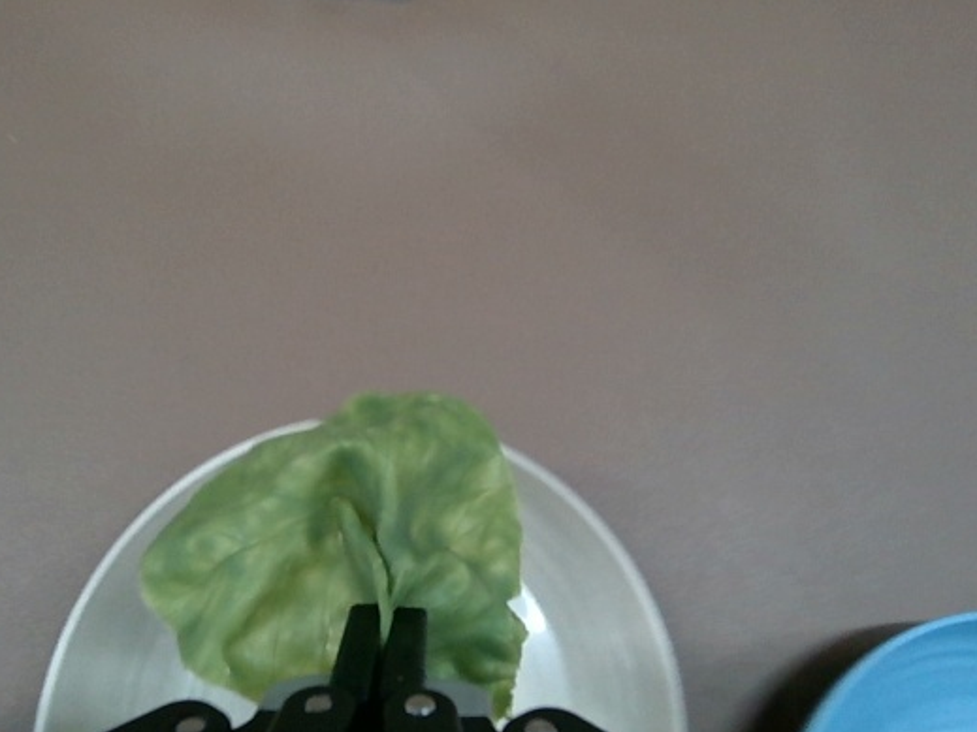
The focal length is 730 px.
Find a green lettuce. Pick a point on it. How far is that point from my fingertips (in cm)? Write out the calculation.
Where the fingertips would meet: at (387, 673), depth ~ 16.4 cm
Green lettuce: at (383, 507), depth ~ 15.6 cm
Ahead = object depth - fingertip depth = 15.6 - 16.4 = -0.8 cm
Right of the fingertips ~ 0.0 cm
Down from the fingertips ~ -3.9 cm
Total distance = sqrt(ahead**2 + right**2 + down**2) = sqrt((-0.8)**2 + 0.0**2 + (-3.9)**2) = 4.0 cm
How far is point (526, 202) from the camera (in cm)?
31.8
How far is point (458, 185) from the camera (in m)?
0.317
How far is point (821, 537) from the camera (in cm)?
28.1
